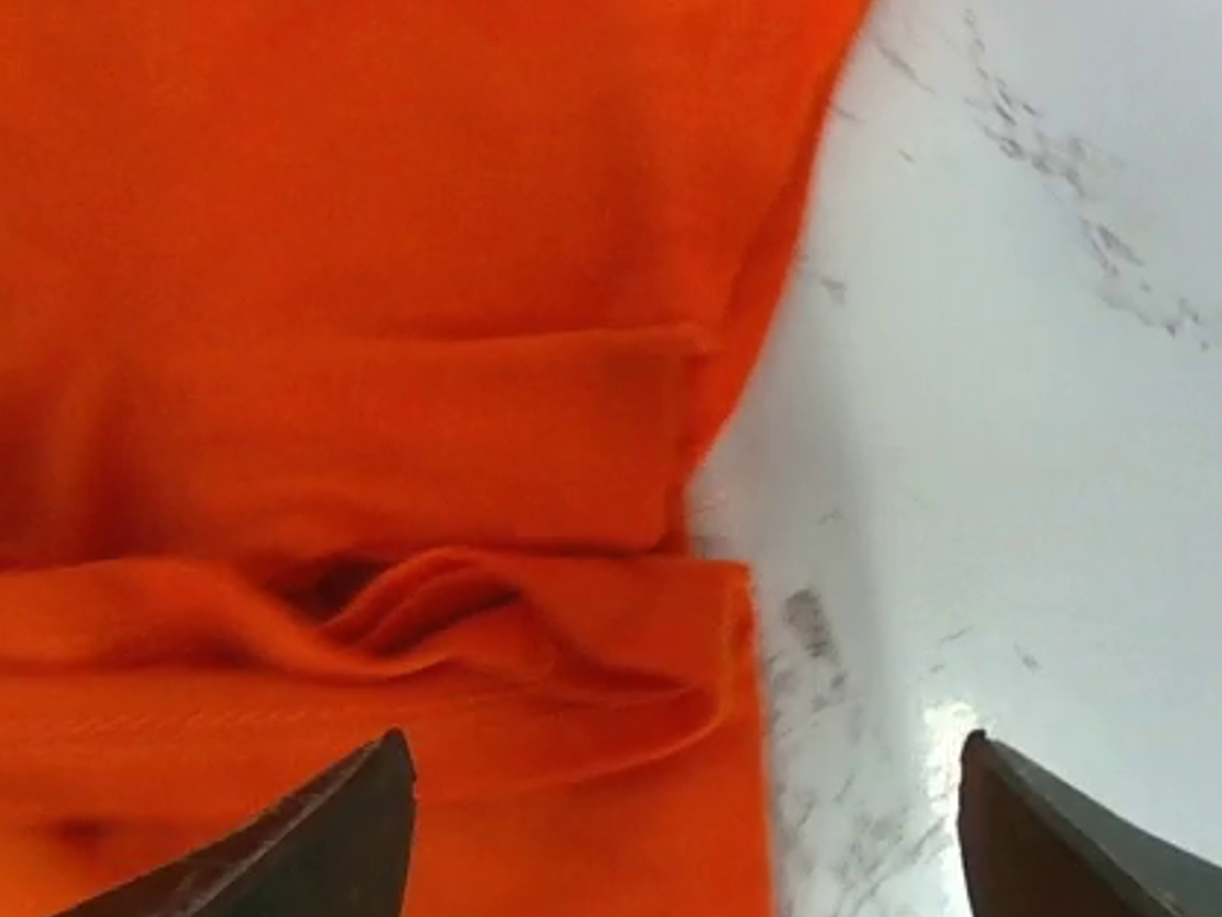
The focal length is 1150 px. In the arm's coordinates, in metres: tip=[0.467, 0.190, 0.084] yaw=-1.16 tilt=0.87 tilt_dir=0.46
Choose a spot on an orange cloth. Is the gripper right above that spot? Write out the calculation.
Orange cloth: pixel (276, 282)
Going straight down, the gripper lands at: (699, 732)
Gap right in the image ~ -0.073 m
Gap up in the image ~ 0.078 m
Image right, in the arm's axes = (cos(yaw), sin(yaw)) = (cos(-1.16), sin(-1.16)) = (0.399, -0.917)
Image up, in the arm's axes = (-sin(yaw), cos(yaw)) = (0.917, 0.399)
Move = gap right * image right + gap up * image up = -0.073 * (0.399, -0.917) + 0.078 * (0.917, 0.399) = (0.042, 0.098) m
New position = tip + move = (0.467, 0.190) + (0.042, 0.098) = (0.509, 0.288) m
Length of the move = sqrt(0.042**2 + 0.098**2) = 0.107 m
Lined up (within 0.02 m)? 0.107 >= 0.02, so no
